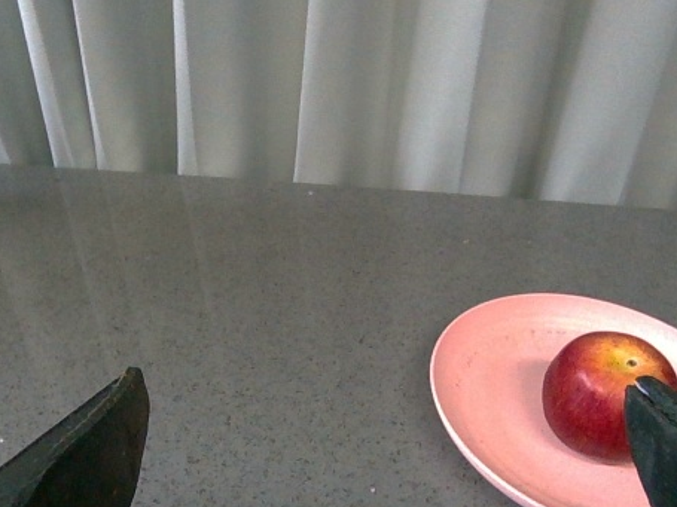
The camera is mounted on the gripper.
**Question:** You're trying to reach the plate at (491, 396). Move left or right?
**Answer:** right

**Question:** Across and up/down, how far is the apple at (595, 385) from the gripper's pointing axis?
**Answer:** right: 15.4 cm, down: 17.0 cm

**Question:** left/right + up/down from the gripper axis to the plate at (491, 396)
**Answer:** right: 11.1 cm, down: 22.4 cm

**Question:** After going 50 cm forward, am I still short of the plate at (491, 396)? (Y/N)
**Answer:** N

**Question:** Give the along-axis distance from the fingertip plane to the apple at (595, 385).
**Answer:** 19.5 cm

